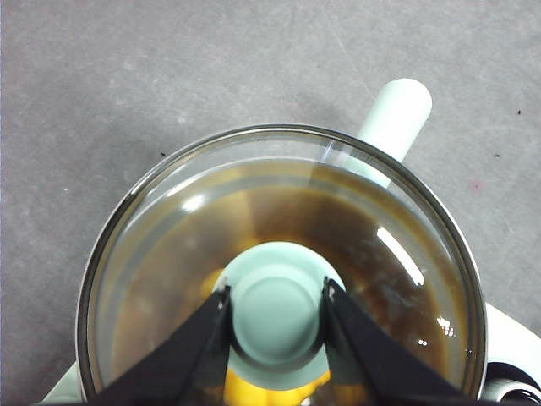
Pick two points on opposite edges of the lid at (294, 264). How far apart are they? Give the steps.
True size: about 15.8 cm
Opposite edges: (89, 264), (473, 264)
Apparent size = 473 - 89 = 384 px
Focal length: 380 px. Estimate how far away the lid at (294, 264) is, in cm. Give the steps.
Depth = focal length * true size / apparent size = 380 * 15.8 / 384 = 15.6 cm
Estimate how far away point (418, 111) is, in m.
0.216
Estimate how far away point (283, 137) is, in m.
0.174
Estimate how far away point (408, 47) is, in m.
0.379
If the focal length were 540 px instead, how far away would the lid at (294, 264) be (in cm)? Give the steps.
Depth = focal length * true size / apparent size = 540 * 15.8 / 384 = 22.2 cm
